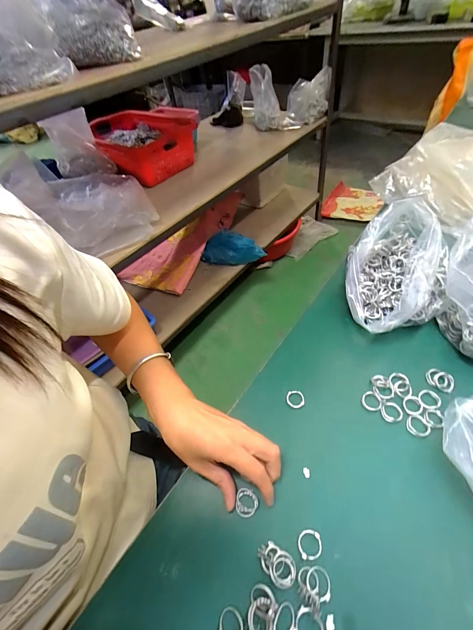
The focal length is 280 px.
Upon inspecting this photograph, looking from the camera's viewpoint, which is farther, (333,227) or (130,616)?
(333,227)

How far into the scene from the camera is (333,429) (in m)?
0.32

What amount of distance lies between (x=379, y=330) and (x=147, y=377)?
285 mm

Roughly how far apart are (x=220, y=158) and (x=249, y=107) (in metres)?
0.29

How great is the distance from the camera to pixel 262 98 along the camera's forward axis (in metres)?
1.23

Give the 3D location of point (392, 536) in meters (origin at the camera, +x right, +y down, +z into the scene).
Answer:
(0.141, 0.201, 0.256)

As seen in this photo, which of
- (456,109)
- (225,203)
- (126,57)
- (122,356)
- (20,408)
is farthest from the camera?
(225,203)

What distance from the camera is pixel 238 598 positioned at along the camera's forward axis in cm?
23.7

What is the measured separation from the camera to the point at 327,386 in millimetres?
351

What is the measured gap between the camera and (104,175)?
0.97 m

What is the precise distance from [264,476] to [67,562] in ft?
0.54

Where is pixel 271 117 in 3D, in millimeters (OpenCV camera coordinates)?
(150, -856, 1223)

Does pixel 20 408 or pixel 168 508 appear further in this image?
pixel 168 508

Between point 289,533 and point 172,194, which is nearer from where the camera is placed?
point 289,533

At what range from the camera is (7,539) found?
0.17 meters

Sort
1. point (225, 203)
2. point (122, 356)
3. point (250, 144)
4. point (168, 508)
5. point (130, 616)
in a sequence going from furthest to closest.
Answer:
point (225, 203)
point (250, 144)
point (122, 356)
point (168, 508)
point (130, 616)

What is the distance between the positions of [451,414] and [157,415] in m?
0.28

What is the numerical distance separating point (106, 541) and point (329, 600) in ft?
0.71

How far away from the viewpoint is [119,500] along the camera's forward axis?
0.32 meters

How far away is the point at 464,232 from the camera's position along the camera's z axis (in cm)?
31.6

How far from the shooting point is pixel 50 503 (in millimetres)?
186

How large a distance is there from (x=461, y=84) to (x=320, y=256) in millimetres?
808

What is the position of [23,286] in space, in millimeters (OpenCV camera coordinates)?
(-139, -19, 184)
